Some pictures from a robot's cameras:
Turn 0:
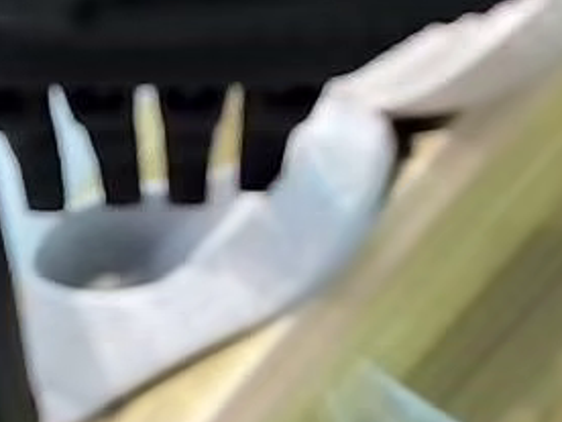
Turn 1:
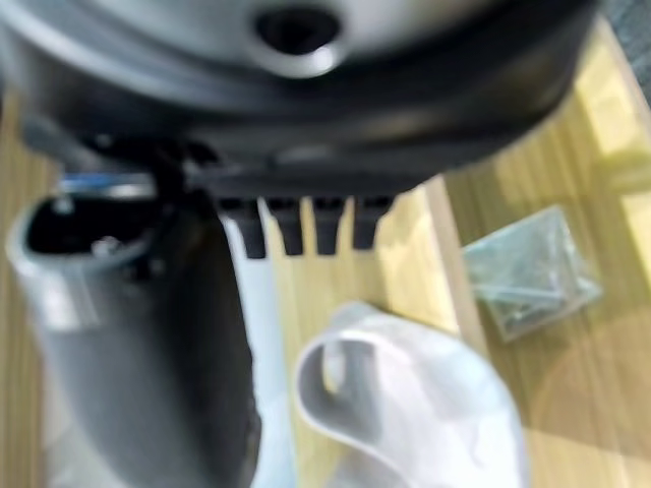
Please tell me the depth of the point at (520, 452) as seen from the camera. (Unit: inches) 4.6 inches
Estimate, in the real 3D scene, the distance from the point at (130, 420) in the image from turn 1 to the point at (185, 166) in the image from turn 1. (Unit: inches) 2.1 inches
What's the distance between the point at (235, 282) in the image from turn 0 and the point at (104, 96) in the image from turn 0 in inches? 4.4 inches
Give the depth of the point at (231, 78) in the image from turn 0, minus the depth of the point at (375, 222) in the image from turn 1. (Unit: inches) -1.9 inches
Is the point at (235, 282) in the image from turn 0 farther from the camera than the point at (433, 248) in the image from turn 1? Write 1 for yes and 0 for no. 1
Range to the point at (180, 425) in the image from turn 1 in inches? 2.7 inches
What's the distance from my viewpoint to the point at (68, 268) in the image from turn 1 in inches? 1.9 inches
